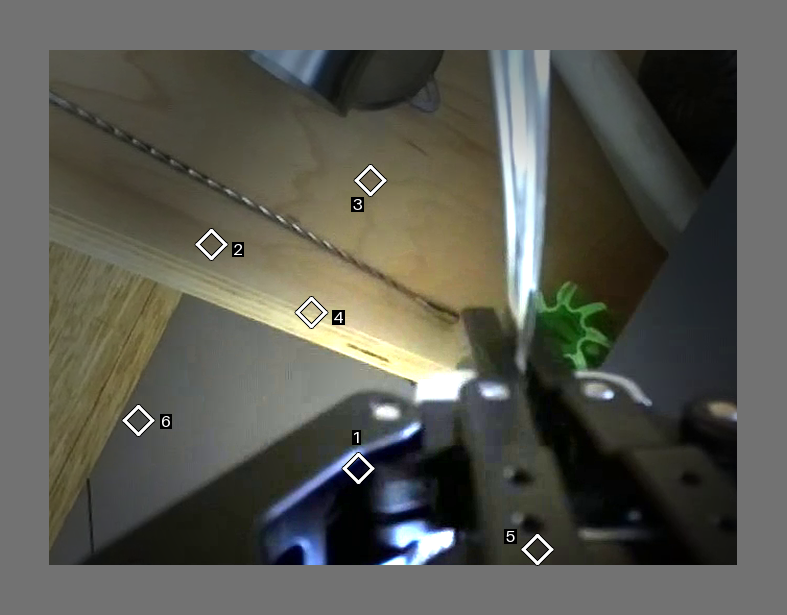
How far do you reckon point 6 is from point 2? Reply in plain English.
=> Point 6 and point 2 are 563 millimetres apart.
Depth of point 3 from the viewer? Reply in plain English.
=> From where the picture was taken, point 3 is about 388 millimetres away.
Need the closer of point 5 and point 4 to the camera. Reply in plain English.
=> Looking at point 5 and point 4, what sits nearer the lens is point 5.
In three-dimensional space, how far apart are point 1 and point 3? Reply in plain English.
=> The direct distance between point 1 and point 3 works out to 292 millimetres.
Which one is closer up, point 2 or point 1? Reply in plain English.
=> Depth-wise, of point 2 and point 1, the nearer is point 1.
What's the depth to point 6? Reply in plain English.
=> Point 6 appears at a camera distance of 838 millimetres.
